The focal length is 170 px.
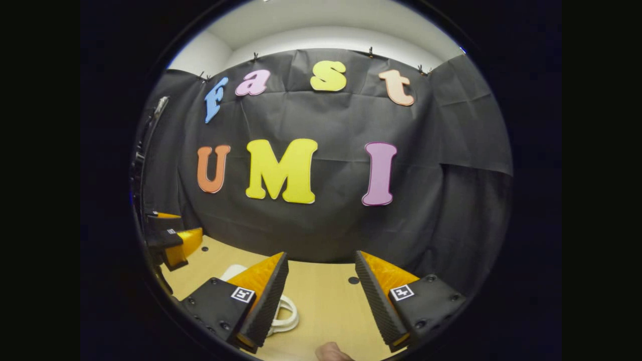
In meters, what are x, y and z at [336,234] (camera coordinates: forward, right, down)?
(0.812, 0.088, 0.221)

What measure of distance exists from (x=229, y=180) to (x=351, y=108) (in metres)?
0.757

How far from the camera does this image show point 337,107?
69.2cm

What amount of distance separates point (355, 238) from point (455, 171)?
74.5 cm

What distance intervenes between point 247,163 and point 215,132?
0.344m

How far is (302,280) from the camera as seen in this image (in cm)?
67.4

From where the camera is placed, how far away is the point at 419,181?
757 millimetres

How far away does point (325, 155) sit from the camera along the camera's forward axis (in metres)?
0.734

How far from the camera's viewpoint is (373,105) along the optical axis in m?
0.681

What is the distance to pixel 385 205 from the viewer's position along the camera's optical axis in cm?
77.5

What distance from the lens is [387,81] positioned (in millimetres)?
651

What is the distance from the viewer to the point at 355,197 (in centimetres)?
75.8

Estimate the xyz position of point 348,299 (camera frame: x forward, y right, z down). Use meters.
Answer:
(0.548, 0.122, 0.487)

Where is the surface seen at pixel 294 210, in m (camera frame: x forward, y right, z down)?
(0.785, -0.117, 0.079)

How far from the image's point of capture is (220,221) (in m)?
0.855

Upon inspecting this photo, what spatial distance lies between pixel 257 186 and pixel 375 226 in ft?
2.075

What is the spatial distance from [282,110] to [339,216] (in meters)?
0.657

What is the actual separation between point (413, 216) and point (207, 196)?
3.922ft
